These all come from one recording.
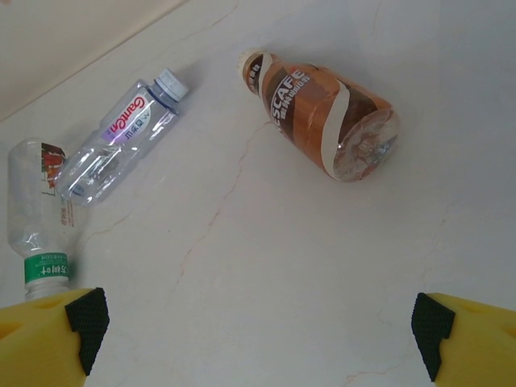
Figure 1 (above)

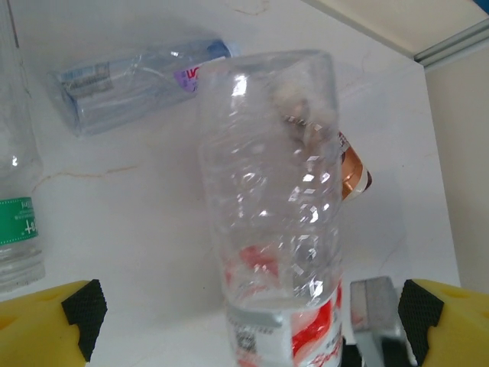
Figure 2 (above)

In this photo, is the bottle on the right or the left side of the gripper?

left

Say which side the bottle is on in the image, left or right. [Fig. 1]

right

